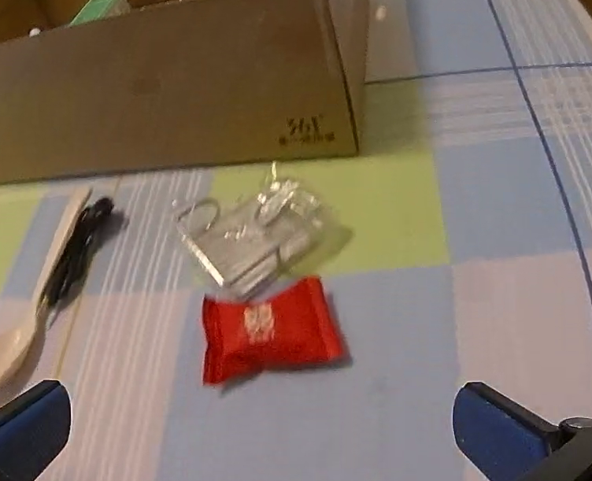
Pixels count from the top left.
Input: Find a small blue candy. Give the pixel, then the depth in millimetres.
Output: Not visible
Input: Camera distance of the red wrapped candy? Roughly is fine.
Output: 283 mm
